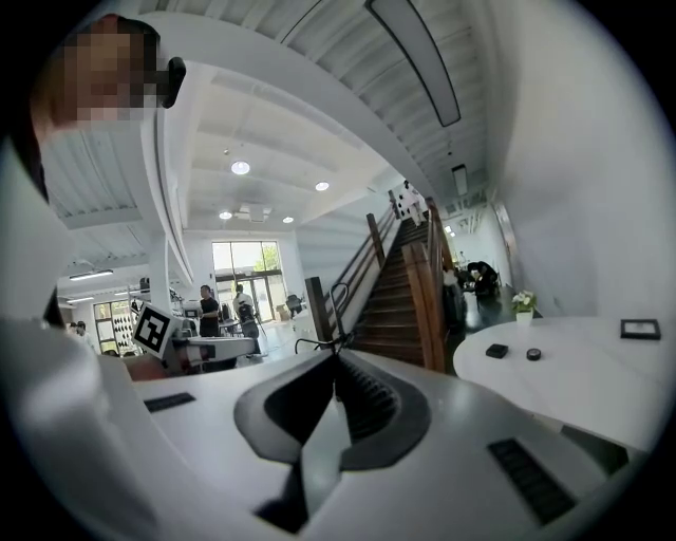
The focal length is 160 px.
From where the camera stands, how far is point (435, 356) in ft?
3.446

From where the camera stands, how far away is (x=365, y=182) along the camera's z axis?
5852 millimetres

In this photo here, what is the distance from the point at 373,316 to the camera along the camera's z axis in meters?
2.401

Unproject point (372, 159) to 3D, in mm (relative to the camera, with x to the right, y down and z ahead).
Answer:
(1140, -3964, 4830)

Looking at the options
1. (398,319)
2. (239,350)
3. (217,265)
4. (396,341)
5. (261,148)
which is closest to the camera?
(239,350)

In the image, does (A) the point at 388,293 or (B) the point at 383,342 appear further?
(A) the point at 388,293

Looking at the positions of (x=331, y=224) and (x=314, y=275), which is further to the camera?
(x=331, y=224)

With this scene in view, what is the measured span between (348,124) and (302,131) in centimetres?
378.7

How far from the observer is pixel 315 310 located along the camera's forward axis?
200.2 cm

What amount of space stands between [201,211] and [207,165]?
2.230 meters

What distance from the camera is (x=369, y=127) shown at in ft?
3.827

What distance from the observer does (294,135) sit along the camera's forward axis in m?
3.604

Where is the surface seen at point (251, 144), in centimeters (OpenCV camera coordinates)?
(-248.8, -363.2, 345.3)

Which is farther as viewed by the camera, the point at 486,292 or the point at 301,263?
the point at 486,292

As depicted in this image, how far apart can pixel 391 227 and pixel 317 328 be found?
11.833 feet

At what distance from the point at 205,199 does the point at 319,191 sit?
442.0cm

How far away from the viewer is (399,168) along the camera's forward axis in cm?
181.0

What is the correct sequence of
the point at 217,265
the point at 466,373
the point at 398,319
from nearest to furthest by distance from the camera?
the point at 466,373 → the point at 398,319 → the point at 217,265

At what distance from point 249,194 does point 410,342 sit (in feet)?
21.629

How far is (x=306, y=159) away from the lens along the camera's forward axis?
449.4 centimetres

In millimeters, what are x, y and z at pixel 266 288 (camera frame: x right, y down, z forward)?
(-3368, 776, 6949)

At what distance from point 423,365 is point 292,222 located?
7473 mm

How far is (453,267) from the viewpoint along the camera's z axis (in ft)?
8.197
